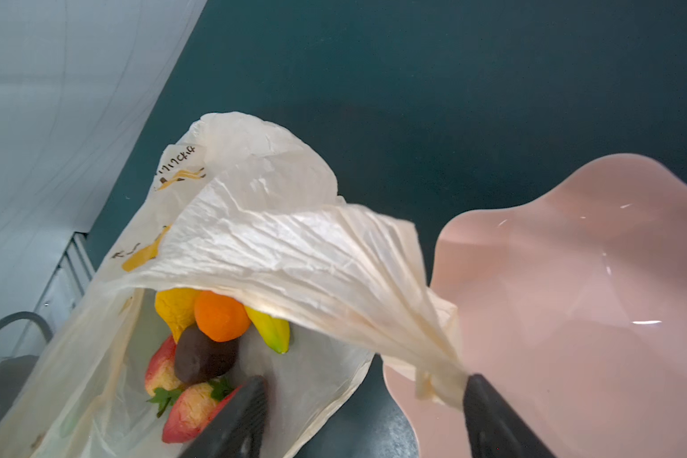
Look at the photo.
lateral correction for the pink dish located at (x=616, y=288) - Right.
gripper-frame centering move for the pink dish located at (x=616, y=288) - Right 170 mm, down 31 mm.
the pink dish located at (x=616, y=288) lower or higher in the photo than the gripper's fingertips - Higher.
